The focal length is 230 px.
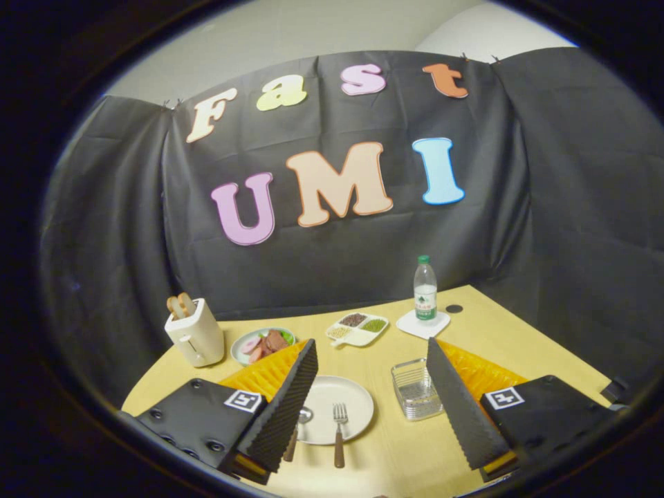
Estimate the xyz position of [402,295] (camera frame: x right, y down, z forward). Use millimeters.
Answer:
(286, 220, 876)

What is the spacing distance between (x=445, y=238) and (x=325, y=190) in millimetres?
506

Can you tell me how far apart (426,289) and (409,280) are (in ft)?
1.01

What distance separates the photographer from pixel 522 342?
1.178 feet

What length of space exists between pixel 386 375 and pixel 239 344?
0.46 m

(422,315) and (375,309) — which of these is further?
(375,309)

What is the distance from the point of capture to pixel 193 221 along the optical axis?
36.27 inches

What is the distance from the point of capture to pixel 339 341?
58.8cm

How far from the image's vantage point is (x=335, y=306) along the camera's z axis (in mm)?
920

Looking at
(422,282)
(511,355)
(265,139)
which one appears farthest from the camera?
(265,139)

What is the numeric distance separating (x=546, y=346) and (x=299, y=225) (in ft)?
3.00

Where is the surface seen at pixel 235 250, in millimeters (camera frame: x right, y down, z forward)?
(-422, 1, 924)

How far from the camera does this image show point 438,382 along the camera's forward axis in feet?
0.32

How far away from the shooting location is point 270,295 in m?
0.95

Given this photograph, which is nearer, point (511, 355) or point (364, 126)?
point (511, 355)

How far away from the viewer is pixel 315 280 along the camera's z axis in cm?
91.1

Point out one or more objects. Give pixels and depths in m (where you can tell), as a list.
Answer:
- fork (339, 432)
- spoon (299, 423)
- water bottle (425, 290)
- divided snack tray (357, 328): 0.646 m
- cream toaster (194, 332): 0.497 m
- white round plate (350, 398): 0.354 m

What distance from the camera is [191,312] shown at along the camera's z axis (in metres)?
0.58
